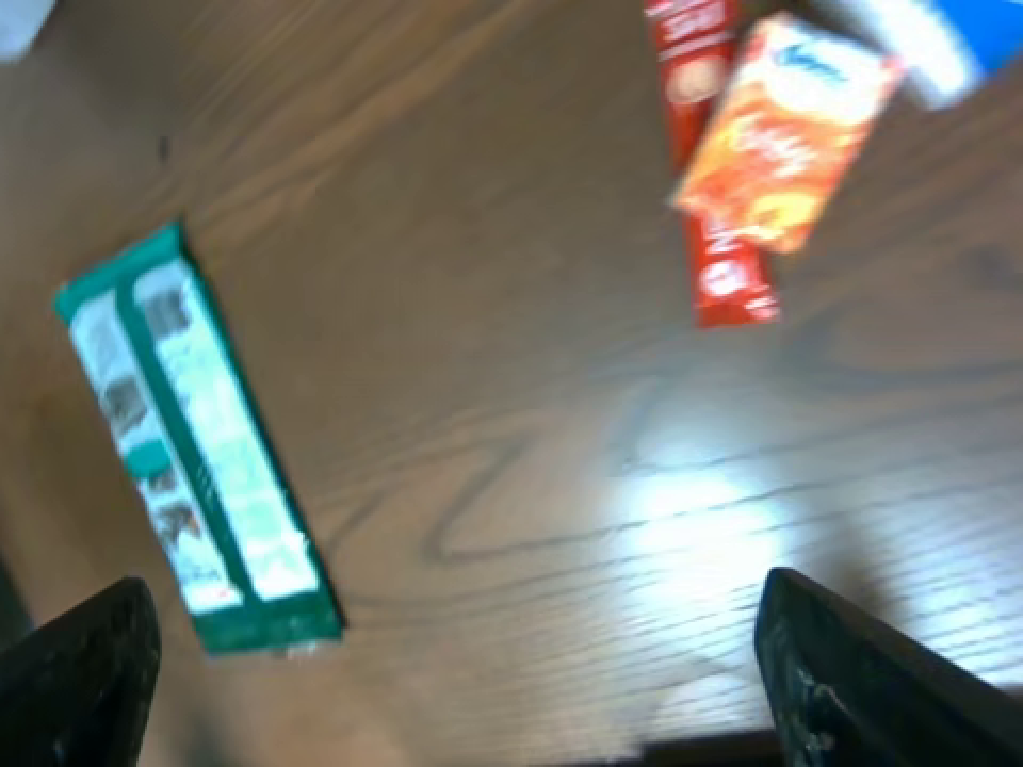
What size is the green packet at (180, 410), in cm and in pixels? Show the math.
Physical size ≈ 30.1 cm
Endpoints: (113, 257), (283, 646)
Apparent size = √((283 − 113)² + (646 − 257)²) = 425 px
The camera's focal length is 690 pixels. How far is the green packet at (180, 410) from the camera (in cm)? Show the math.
Distance from the camera = focal length × physical size / apparent size = 690 × 30.1 / 425 = 48.9 cm
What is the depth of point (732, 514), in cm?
33.7
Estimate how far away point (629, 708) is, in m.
0.391
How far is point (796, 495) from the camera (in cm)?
32.1
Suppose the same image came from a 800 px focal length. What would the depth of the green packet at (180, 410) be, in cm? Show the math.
Distance from the camera = focal length × physical size / apparent size = 800 × 30.1 / 425 = 56.7 cm
